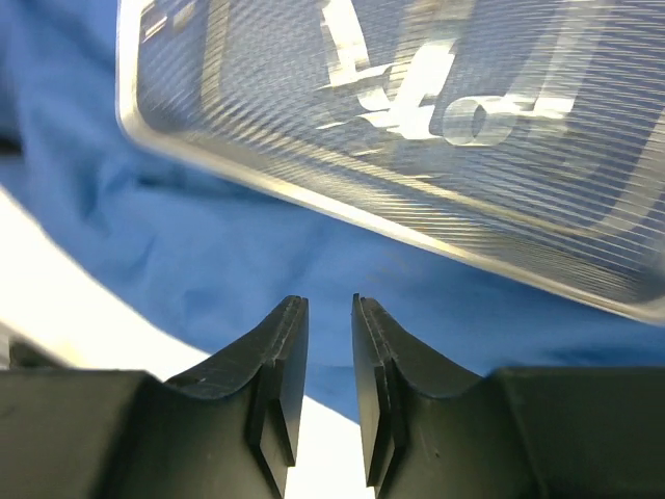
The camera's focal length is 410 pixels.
- The surface at x=112, y=52 and the surface at x=118, y=282: which of them is farther from the lens? Tell me briefly.
- That would be the surface at x=118, y=282.
- i need the depth for the surface at x=431, y=93
Tell me briefly.
- Roughly 25.9 centimetres from the viewpoint.
- Roughly how far is the surface at x=112, y=52 from the surface at x=447, y=20 in the actual scene? Tell me briefly.
- ~28.3 centimetres
- From the camera, how far is the surface at x=207, y=246? Tell me briefly.
- The camera is 35.8 centimetres from the surface at x=207, y=246.
- Figure out whether the surface at x=188, y=21 or the surface at x=147, y=211 is nearer the camera. Tell me briefly.
- The surface at x=188, y=21 is the nearer one.
- What is the depth value of the surface at x=447, y=20? Tell me briefly.
- That's 24.5 centimetres.
- I'd like to know the distance between the surface at x=118, y=282 and the surface at x=431, y=93. Tell me briefly.
- Around 34.7 centimetres.
